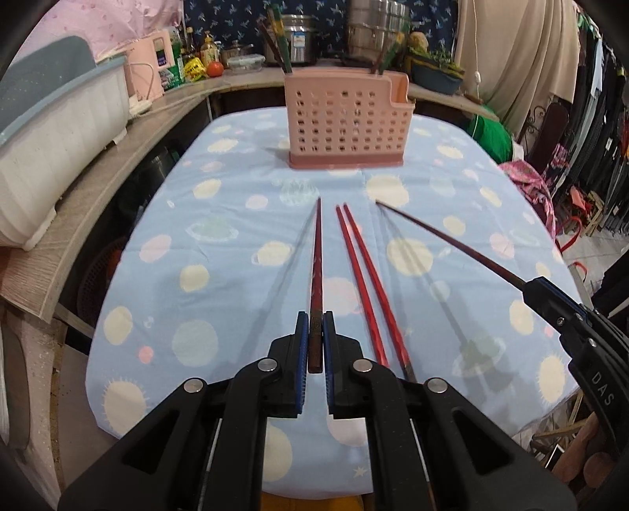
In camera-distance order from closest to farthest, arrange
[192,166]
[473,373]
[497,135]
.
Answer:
[473,373]
[192,166]
[497,135]

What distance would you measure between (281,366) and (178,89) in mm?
895

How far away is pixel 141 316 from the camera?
201mm

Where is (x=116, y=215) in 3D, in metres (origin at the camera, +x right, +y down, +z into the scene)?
(-0.600, -0.117, 0.541)

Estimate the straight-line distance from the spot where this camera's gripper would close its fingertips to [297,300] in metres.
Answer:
0.091

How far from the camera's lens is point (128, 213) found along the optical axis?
1.742 feet

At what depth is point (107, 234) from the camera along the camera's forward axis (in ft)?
1.697

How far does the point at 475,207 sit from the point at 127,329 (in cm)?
48.0

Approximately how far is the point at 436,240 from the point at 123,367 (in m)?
0.377

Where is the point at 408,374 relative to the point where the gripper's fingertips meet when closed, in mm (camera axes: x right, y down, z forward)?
(78, 65, 43)

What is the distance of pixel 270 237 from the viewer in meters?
0.265

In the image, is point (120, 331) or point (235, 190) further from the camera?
point (235, 190)

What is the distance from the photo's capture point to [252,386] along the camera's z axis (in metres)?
0.062

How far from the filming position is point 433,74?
25.33 inches

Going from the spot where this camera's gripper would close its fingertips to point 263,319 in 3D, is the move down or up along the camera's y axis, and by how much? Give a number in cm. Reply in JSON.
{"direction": "down", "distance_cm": 2.3}

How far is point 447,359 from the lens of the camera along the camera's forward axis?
182 millimetres

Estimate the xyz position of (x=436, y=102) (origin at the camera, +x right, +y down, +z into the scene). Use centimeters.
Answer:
(47.8, -60.0, 72.3)

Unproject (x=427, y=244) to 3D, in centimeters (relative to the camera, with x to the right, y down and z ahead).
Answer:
(13.2, -1.2, 26.2)

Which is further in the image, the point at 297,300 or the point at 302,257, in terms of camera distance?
the point at 302,257

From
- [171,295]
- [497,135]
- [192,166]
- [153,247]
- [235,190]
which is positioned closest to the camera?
[171,295]

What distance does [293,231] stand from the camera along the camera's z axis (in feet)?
0.889

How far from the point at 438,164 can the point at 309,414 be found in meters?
0.419

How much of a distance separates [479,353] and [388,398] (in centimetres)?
19.4

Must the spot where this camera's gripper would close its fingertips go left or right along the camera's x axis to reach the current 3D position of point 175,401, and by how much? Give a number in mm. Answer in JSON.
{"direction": "left", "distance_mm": 39}

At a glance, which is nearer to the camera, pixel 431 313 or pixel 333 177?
pixel 431 313

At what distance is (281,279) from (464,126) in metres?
1.135

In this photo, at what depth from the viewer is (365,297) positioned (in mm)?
219
